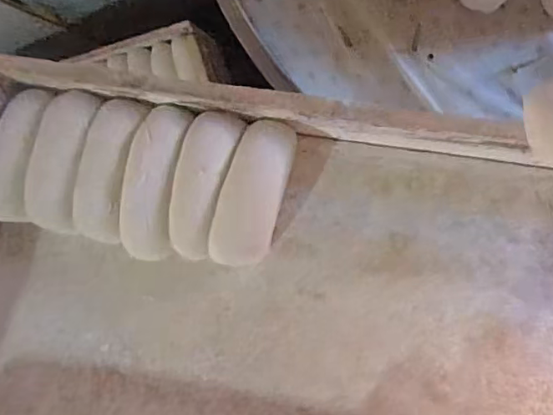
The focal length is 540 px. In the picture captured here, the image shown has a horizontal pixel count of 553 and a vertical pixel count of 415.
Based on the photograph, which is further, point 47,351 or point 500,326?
point 47,351

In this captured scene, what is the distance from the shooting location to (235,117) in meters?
0.381

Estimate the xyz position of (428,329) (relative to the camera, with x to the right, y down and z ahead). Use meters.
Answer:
(0.104, 0.081, 0.367)

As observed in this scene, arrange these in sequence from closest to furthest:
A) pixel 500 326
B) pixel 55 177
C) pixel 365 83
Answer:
pixel 500 326
pixel 55 177
pixel 365 83

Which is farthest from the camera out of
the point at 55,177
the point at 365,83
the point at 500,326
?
the point at 365,83

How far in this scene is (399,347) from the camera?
14.57 inches

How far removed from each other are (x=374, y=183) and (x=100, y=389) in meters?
0.234

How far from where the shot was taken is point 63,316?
0.424 meters

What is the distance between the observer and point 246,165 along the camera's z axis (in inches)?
14.54

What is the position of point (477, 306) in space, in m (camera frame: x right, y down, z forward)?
(0.136, 0.066, 0.360)

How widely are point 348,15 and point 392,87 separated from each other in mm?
75

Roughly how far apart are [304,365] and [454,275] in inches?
4.64

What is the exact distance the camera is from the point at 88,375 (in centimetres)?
41.6

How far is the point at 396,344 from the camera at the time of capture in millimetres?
371

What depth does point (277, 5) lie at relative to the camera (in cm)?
46.1

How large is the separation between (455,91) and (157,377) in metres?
0.314

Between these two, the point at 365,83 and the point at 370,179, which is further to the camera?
the point at 365,83

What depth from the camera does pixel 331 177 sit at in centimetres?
38.7

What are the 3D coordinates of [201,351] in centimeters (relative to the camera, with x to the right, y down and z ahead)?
(-4.8, 9.5, 39.9)

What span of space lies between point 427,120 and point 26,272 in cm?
30.6

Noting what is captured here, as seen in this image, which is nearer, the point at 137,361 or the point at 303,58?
the point at 137,361

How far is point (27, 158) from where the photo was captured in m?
0.394

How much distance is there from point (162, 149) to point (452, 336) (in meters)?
0.230
